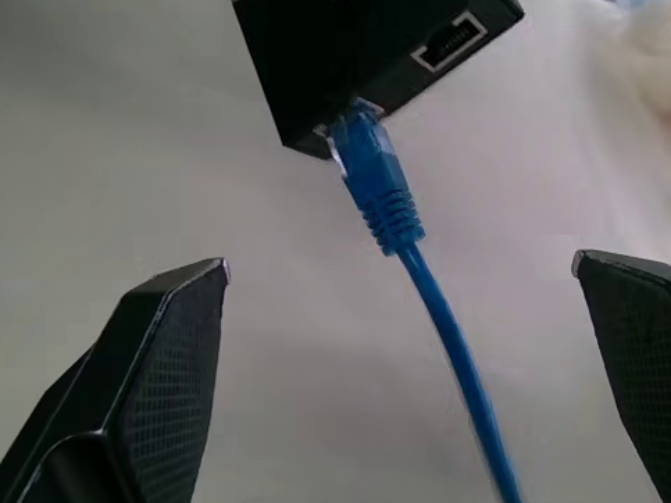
What distance separates the blue plug seen at (366, 160) from the camera? Round it. -> 13 cm
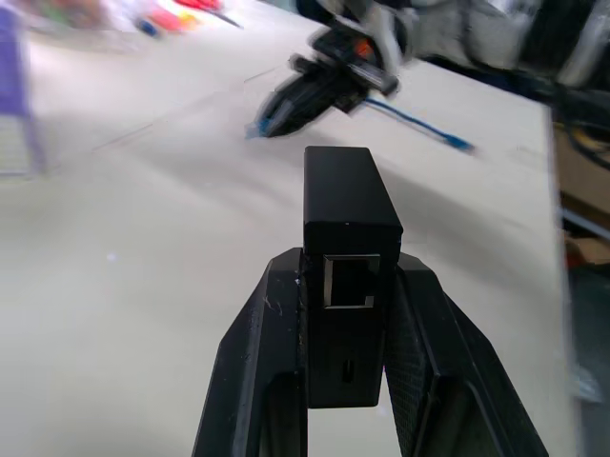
What distance separates the small black box seen at (348, 205) from the camera? Round it. -> 8 cm
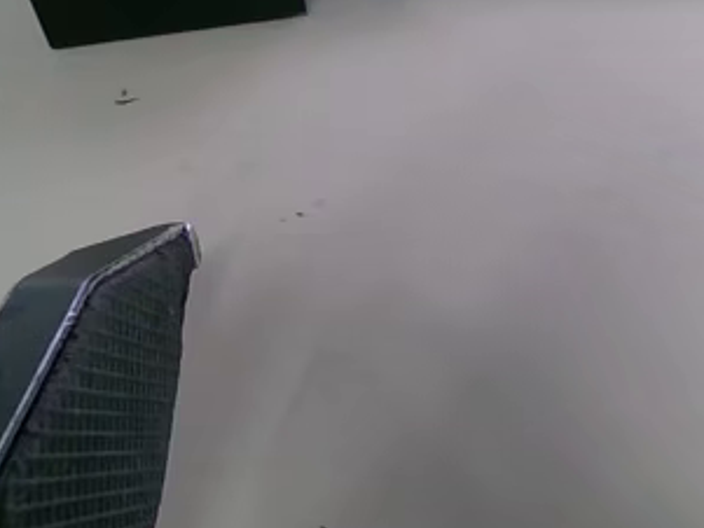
What distance separates point (560, 316) from the camera? Round it. -> 11 cm
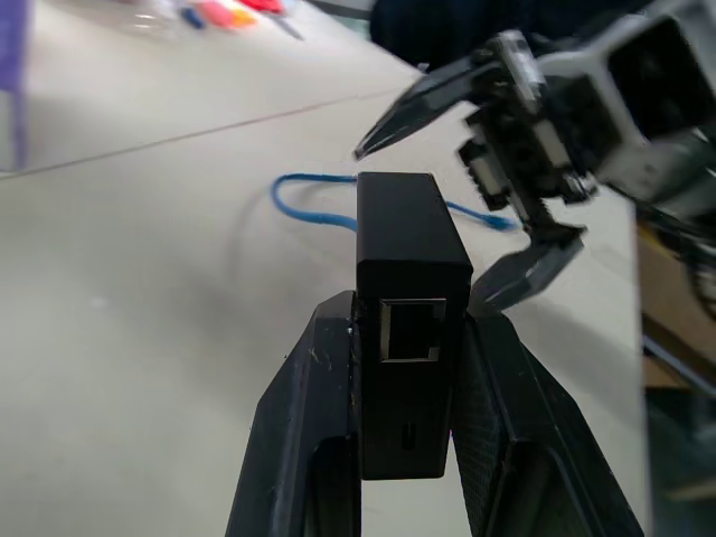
What distance separates the box seen at (410, 269) from the camera? Round it. -> 8 cm
